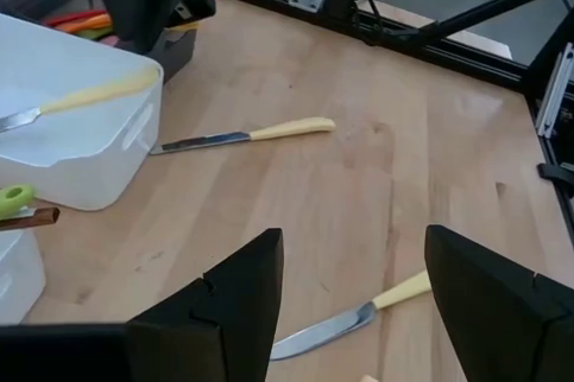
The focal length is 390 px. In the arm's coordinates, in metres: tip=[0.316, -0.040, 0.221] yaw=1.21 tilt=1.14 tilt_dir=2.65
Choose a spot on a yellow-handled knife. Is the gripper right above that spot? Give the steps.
Yellow-handled knife: at (51, 106)
Going straight down, the gripper lands: below the image
Error right in the image: about -0.213 m
Error up in the image: about 0.224 m
Image right, in the arm's axes = (cos(yaw), sin(yaw)) = (cos(1.21), sin(1.21)) = (0.353, 0.936)
Image up, in the arm's axes = (-sin(yaw), cos(yaw)) = (-0.936, 0.353)
Move = error right * image right + error up * image up = -0.213 * (0.353, 0.936) + 0.224 * (-0.936, 0.353) = (-0.285, -0.120) m
Target = tip + move = (0.316, -0.040) + (-0.285, -0.120) = (0.031, -0.160) m
Distance to move = sqrt((-0.285)^2 + (-0.120)^2) = 0.309 m
Lined up (within 0.02 m)? 0.309 >= 0.02, so no
